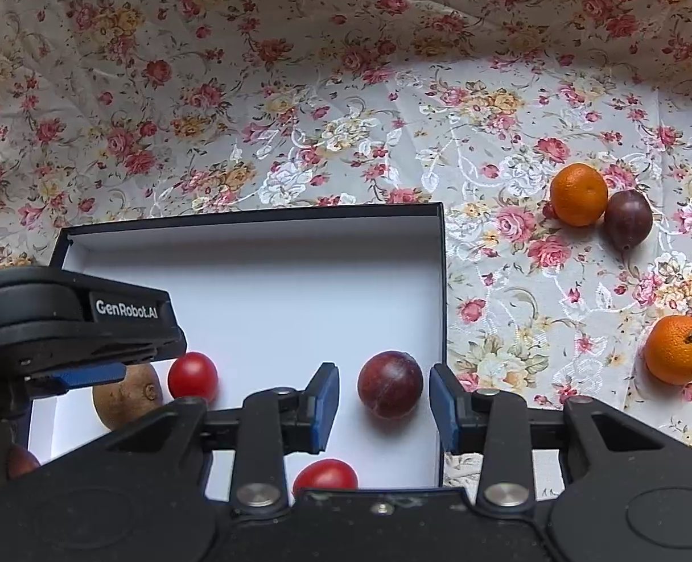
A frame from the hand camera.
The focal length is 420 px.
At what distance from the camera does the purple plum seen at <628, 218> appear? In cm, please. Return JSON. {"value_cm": 21.7}
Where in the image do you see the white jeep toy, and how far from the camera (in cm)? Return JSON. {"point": null, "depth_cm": null}
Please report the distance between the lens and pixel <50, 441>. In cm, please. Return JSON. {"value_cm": 27.7}
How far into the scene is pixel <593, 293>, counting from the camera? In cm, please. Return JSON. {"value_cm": 23.0}
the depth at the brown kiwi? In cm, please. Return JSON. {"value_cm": 23.2}
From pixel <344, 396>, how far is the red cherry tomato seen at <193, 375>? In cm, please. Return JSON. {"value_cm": 9.3}
